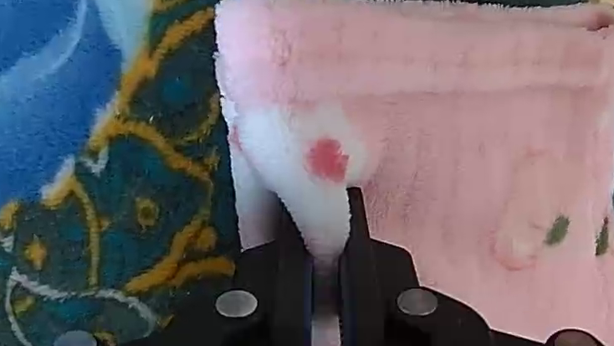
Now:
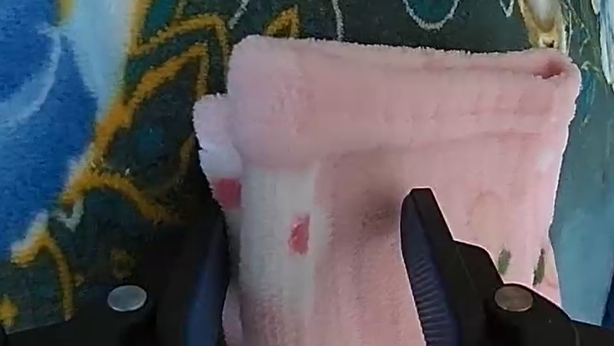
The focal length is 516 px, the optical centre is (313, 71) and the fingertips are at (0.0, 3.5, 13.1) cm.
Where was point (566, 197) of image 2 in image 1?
out of view
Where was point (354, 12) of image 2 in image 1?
out of view
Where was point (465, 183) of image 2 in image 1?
[509, 141]
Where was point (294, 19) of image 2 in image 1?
out of view
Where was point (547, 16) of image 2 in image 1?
out of view
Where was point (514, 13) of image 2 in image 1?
out of view
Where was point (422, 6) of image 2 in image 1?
out of view
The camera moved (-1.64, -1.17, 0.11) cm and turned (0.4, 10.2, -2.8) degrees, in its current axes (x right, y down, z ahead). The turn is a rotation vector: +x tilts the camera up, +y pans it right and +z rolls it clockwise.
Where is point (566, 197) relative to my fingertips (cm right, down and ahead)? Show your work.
In image 1: out of view, so can't triangulate
Estimated depth ≈ 30.7 cm
Right of the camera ≈ 16.9 cm
Down from the camera ≈ 8.4 cm
From the fingertips = (right, down, depth) − fingertips = (16.9, 8.4, 30.7) − (0.0, 3.5, 13.1) = (16.9, 4.9, 17.6) cm
Between the fingers? no
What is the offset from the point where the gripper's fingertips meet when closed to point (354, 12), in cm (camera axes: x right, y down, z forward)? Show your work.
In image 1: out of view, so can't triangulate
Estimated depth ≈ 15.9 cm
Right of the camera = (x − centre x) × depth ÷ focal length = (354 − 313) × 15.9 ÷ 516 = 1.3 cm
Down from the camera = (y − centre y) × depth ÷ focal length = (12 − 71) × 15.9 ÷ 516 = -1.8 cm
From the fingertips = (right, down, depth) − fingertips = (1.3, -1.8, 15.9) − (0.0, 3.5, 13.1) = (1.3, -5.3, 2.8) cm
Between the fingers? no
